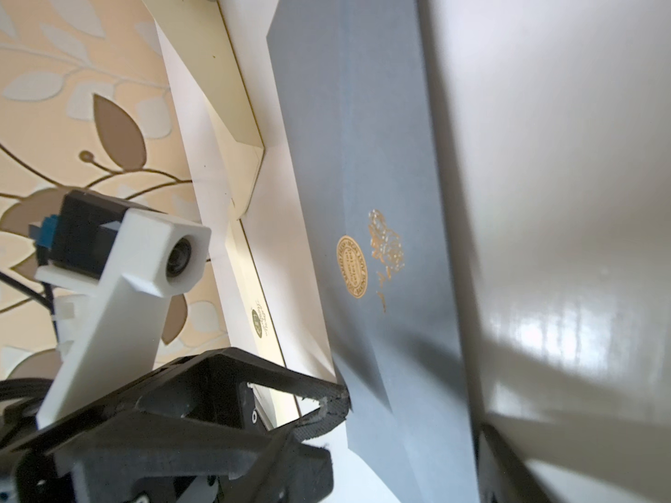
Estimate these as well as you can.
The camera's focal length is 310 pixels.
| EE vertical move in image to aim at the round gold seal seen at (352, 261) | up |
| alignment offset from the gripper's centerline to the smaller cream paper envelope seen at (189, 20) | 12.1 cm left, 13.2 cm up |
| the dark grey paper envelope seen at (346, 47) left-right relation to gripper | left |
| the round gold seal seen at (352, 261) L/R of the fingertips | left |
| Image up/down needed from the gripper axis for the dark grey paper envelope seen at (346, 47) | up |
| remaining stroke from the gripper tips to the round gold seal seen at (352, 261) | 6.3 cm |
